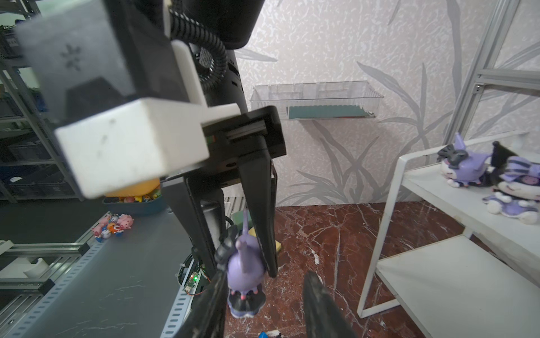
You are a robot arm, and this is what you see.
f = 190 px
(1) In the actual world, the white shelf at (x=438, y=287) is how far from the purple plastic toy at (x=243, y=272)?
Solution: 35.1 cm
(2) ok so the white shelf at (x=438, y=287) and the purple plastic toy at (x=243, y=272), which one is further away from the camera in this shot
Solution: the white shelf
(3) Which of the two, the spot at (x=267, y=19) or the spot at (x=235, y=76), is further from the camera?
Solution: the spot at (x=267, y=19)
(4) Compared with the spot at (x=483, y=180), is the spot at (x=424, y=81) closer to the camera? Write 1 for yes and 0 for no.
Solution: 0
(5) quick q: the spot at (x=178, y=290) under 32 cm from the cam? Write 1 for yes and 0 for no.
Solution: 0
